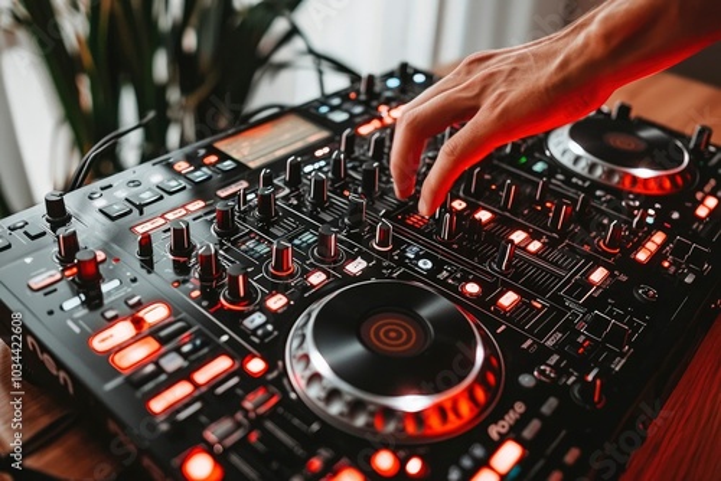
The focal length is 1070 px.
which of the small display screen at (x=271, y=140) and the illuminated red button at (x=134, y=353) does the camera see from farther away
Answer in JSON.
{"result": "small display screen"}
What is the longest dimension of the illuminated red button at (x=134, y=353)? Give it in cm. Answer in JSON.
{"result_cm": 2.9}
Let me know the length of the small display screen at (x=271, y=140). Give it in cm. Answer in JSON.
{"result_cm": 8.8}
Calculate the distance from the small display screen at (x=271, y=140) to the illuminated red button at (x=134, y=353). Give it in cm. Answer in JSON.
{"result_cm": 25.9}
